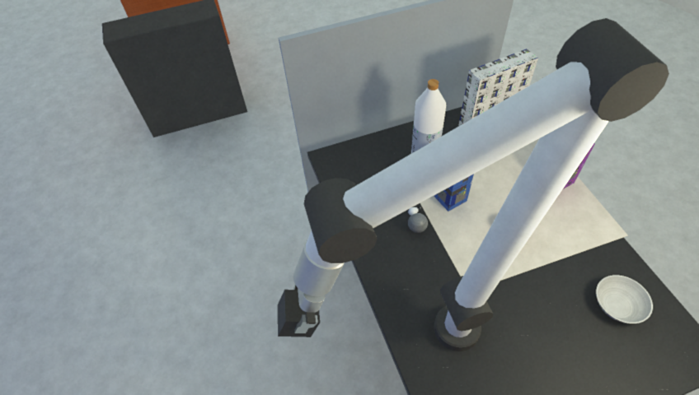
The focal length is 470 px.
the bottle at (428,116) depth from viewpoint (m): 1.3
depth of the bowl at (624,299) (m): 1.2
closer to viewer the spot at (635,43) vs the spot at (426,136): spot at (635,43)
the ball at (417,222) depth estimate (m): 1.3
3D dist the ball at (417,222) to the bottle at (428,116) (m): 0.3
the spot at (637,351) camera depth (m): 1.1
